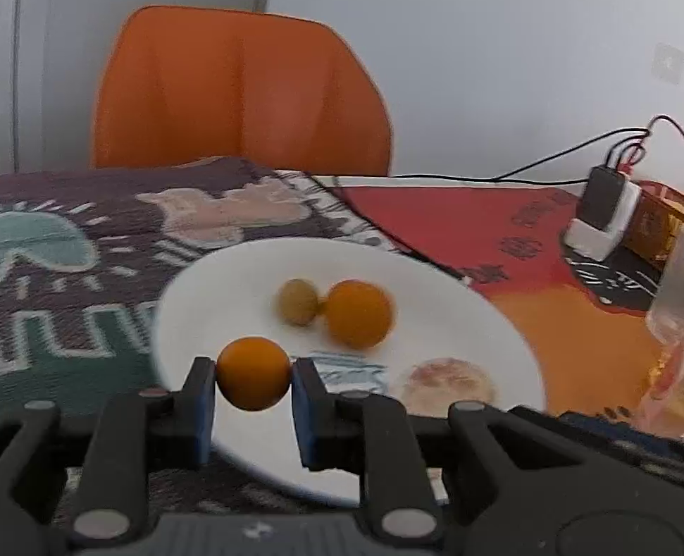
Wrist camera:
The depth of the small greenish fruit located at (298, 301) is 12.2 inches.
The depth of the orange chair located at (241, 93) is 30.3 inches.
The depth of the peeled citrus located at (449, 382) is 10.7 inches.
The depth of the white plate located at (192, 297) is 10.6 inches.
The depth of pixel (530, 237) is 22.7 inches.
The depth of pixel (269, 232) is 16.3 inches.
